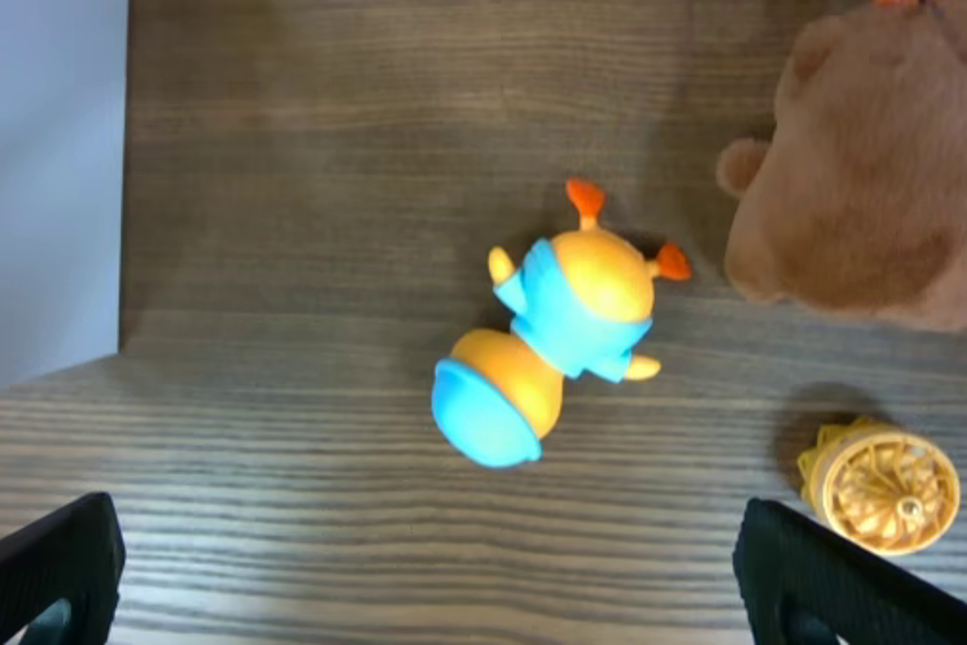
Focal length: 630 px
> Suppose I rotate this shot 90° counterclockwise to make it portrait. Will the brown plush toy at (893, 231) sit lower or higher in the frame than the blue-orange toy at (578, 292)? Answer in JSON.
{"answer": "higher"}
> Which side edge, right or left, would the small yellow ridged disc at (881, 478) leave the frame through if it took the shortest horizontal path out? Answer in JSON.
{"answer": "right"}
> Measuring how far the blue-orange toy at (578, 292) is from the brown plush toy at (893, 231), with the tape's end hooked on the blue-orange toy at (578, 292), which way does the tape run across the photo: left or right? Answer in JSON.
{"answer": "right"}
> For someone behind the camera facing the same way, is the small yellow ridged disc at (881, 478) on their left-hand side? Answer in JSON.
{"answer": "no"}
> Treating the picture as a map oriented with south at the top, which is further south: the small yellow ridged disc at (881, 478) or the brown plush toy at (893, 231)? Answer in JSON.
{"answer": "the brown plush toy"}
